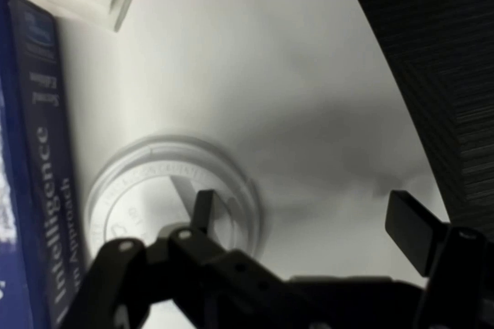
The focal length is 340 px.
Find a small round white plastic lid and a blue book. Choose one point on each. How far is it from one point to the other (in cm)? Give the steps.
Small round white plastic lid: pixel (151, 181), depth ≈ 15.9 cm
Blue book: pixel (13, 256), depth ≈ 12.9 cm
Offset in the image plane ≈ 5.3 cm
Depth offset = 15.9 - 12.9 = 3.0 cm
Straight-line distance = √(offset in the image plane² + depth offset²) = √(5.3² + 3.0²) = 6.1 cm
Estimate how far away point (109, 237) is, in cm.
16.5
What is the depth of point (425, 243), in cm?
12.9
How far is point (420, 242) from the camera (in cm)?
13.2
